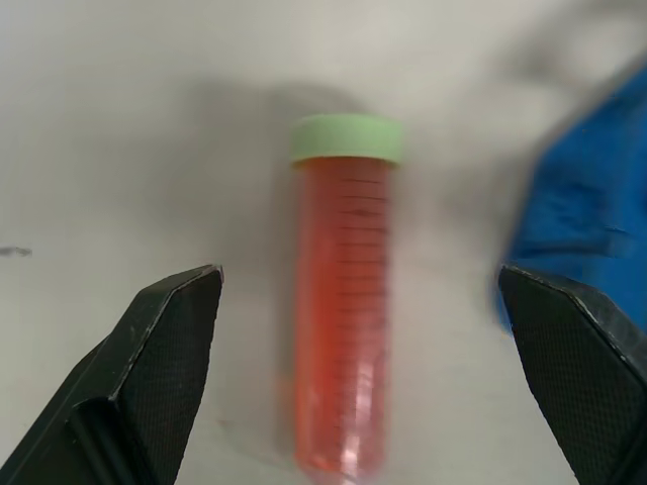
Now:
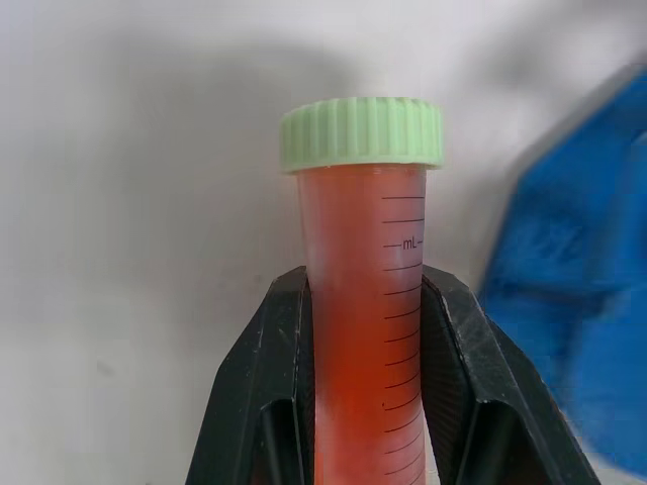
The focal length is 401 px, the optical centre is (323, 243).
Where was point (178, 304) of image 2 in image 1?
[246, 249]
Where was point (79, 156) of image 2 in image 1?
[167, 128]
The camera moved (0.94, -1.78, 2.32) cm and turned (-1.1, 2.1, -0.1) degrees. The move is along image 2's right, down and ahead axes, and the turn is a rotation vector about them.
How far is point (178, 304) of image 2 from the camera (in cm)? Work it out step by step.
Same point in image 1: (246, 249)
Lens distortion: small
Corrected for the turn = (246, 249) rotated by (1.1, -2.1, 0.1) degrees = (231, 241)
Shift in y = 241 - 304 = -63 px
Pixels from centre = 241 - 243 = -2 px
Depth = (focal length * move down - pixels from centre * move ahead) / shift = (401 * (-1.78) - (-2) * 2.32) / (-63) = (-713.78 - (-4.64)) / (-63) = -709.14 / (-63) = 11.3 cm
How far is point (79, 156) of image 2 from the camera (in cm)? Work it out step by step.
Same point in image 1: (167, 128)
Lens distortion: small
Corrected for the turn = (167, 128) rotated by (1.1, -2.1, 0.1) degrees = (149, 118)
Shift in x = 149 - 79 = 70 px
Pixels from centre = 149 - 323 = -174 px
Depth = (focal length * move right - pixels from centre * move ahead) / shift = (401 * 0.94 - (-174) * 2.32) / 70 = (376.94 - (-403.68)) / 70 = 780.62 / 70 = 11.2 cm
